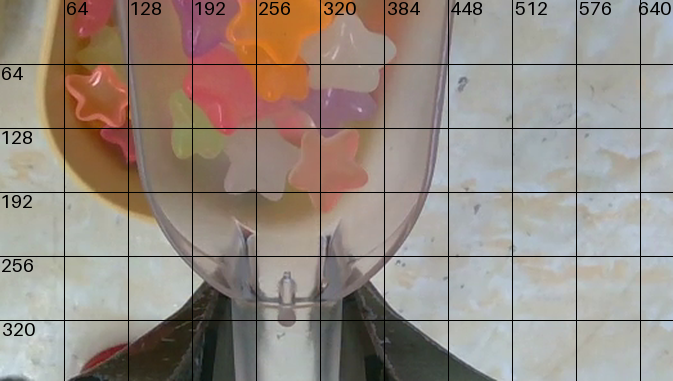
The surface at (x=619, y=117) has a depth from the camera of 233 millimeters.
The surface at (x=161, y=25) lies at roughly 104 millimeters from the camera.
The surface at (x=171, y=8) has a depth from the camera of 104 millimeters.
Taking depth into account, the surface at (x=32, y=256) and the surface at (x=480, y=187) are 189 millimeters apart.
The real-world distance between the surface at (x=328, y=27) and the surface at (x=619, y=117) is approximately 171 millimeters.
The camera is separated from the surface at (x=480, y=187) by 239 millimeters.
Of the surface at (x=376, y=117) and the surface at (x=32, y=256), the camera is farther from the surface at (x=32, y=256).
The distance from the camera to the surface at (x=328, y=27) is 108 millimeters.
